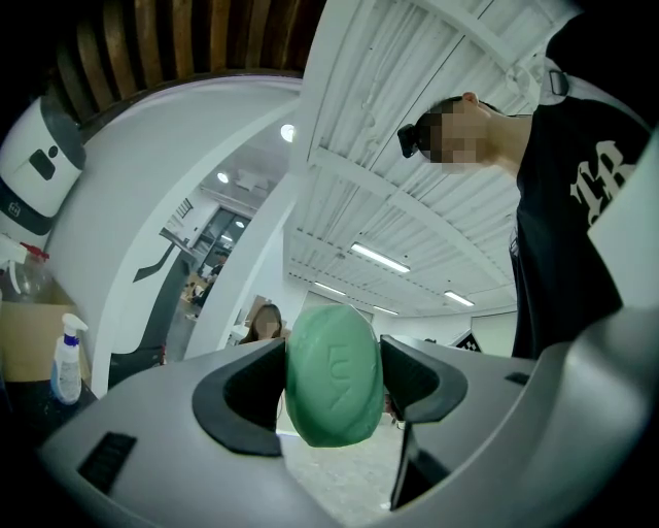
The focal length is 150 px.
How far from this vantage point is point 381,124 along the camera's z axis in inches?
45.26

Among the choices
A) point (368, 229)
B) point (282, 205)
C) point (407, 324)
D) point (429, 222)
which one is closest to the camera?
point (282, 205)

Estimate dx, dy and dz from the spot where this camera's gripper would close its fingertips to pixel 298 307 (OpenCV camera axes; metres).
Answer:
(-1.331, 1.718, 5.750)

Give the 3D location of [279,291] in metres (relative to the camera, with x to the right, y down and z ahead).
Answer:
(-2.073, 1.140, 5.913)

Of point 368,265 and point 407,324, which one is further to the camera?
point 407,324

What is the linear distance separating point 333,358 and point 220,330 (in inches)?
52.51

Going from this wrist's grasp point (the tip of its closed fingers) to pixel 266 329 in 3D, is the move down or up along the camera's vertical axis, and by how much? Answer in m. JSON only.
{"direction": "down", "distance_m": 0.433}

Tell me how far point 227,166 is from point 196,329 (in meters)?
6.956

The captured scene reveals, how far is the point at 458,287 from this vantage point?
3200mm

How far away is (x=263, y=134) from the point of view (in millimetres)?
3717

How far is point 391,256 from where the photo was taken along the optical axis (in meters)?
3.119

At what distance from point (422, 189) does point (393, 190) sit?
36.5cm

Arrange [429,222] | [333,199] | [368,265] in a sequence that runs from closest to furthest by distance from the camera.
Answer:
[429,222], [333,199], [368,265]

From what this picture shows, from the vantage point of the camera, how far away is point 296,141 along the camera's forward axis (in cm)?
129.6

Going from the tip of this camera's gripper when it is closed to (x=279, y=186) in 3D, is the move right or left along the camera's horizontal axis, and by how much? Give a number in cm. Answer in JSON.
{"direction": "left", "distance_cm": 58.9}

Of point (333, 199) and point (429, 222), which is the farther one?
point (333, 199)

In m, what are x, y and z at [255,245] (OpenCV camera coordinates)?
(-0.675, -0.147, 1.294)

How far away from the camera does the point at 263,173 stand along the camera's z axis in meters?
5.194

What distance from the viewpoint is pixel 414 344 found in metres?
0.083

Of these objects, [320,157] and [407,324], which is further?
[407,324]

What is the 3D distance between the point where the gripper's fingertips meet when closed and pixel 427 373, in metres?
0.063

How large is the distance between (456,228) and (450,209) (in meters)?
0.383

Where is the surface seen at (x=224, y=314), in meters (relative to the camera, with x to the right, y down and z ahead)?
(-0.838, 0.404, 1.045)

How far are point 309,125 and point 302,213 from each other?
1.724m

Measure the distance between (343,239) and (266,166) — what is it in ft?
14.174

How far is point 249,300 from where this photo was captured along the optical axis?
18.141ft

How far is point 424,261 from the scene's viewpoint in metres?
2.862
